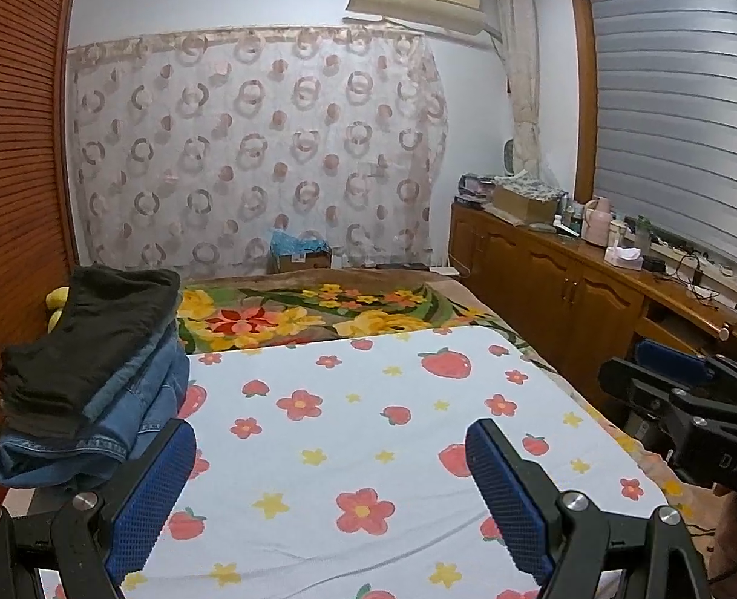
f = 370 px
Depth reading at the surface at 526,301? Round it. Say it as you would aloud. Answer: six feet
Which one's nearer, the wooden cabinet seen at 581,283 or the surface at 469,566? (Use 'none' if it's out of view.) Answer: the surface at 469,566
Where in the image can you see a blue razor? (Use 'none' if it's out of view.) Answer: none
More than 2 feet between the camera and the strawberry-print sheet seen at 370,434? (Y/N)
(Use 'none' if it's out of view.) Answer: N
